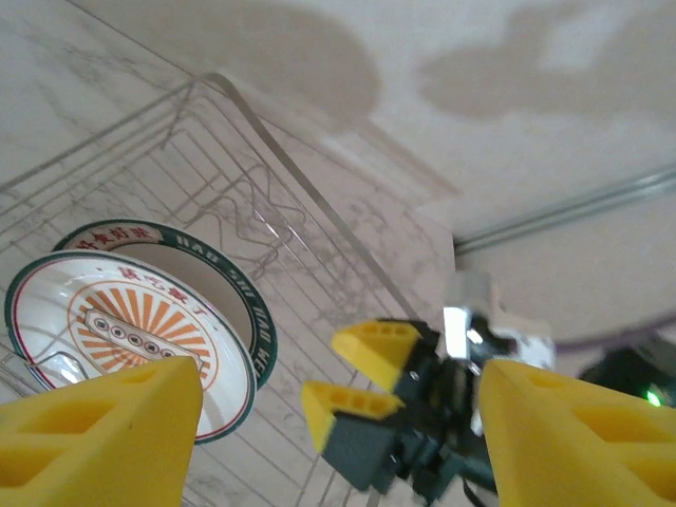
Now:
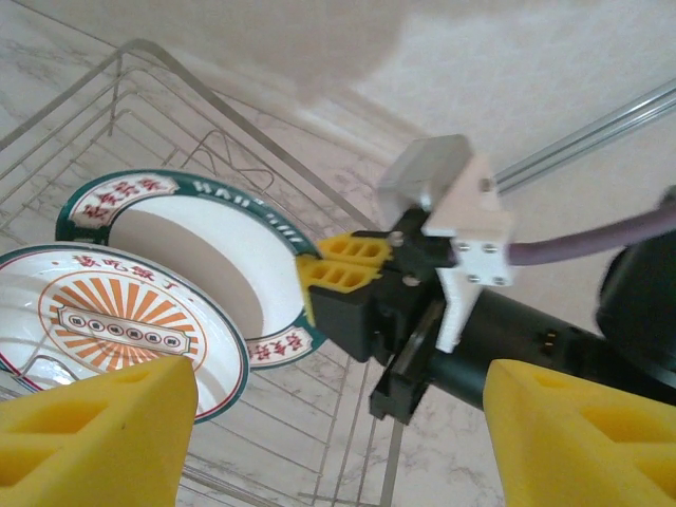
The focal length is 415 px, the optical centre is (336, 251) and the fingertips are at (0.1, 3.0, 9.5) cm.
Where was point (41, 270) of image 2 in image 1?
[84, 273]
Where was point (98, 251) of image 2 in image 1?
[143, 268]
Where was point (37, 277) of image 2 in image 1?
[78, 278]
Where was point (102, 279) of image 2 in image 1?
[138, 292]
